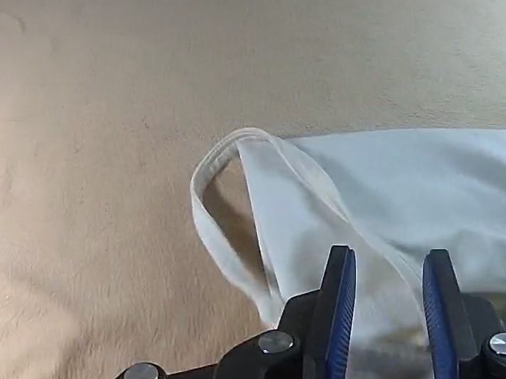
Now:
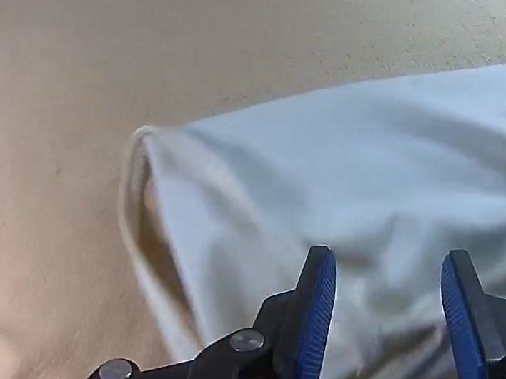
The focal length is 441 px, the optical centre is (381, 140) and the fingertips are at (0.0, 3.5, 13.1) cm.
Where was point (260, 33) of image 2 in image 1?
[337, 74]
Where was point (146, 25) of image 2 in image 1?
[233, 49]
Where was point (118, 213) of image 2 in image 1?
[199, 208]
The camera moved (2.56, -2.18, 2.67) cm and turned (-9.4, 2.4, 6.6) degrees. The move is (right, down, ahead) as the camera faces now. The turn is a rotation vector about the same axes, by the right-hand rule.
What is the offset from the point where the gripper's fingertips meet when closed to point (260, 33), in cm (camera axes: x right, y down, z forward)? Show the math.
Match in image 1: (337, 74)
Lens distortion: too large to triangulate
Depth by eye ~ 24.8 cm
Right of the camera ~ -7.1 cm
Down from the camera ~ -6.3 cm
Offset = (right, down, depth) - fingertips = (-7.1, -6.3, 24.8) - (0.0, 3.5, 13.1) = (-7.1, -9.8, 11.7) cm
Is that point where the fingertips would close? no
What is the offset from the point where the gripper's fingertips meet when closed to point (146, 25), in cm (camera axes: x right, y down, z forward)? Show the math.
Match in image 1: (233, 49)
Lens distortion: too large to triangulate
Depth by eye ~ 23.1 cm
Right of the camera ~ -14.1 cm
Down from the camera ~ -6.9 cm
Offset = (right, down, depth) - fingertips = (-14.1, -6.9, 23.1) - (0.0, 3.5, 13.1) = (-14.1, -10.4, 10.0) cm
Is that point where the fingertips would close? no
